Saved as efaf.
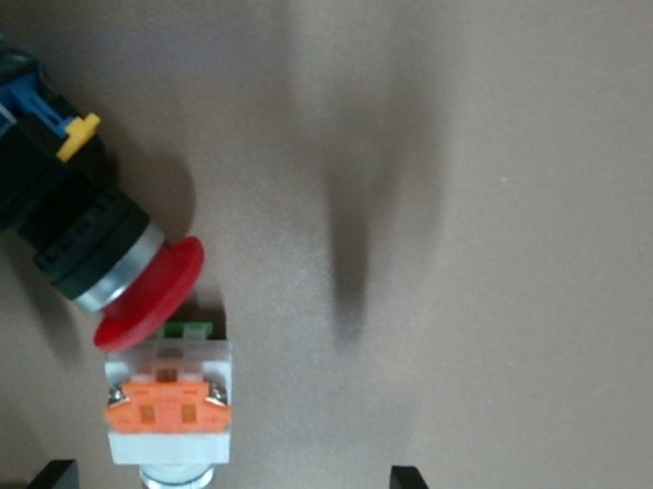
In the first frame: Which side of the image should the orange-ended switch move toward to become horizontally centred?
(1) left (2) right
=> 2
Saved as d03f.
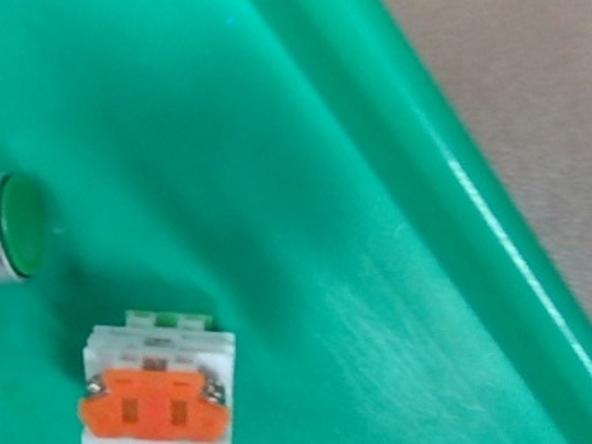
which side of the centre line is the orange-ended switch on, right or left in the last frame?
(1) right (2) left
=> 2
